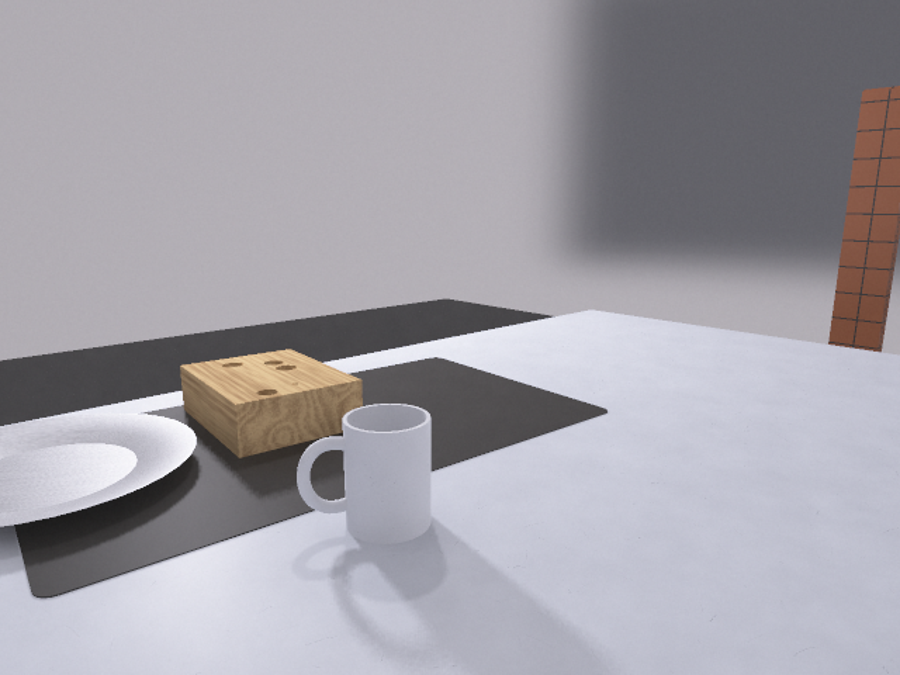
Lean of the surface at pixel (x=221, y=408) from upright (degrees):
0 deg
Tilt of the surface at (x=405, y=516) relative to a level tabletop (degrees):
90 deg
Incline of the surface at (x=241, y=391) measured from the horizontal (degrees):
0 deg
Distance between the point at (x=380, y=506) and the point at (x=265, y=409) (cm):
22.3 cm
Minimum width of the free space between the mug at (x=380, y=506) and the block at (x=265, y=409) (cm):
16.3 cm
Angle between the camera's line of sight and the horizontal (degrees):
12 deg
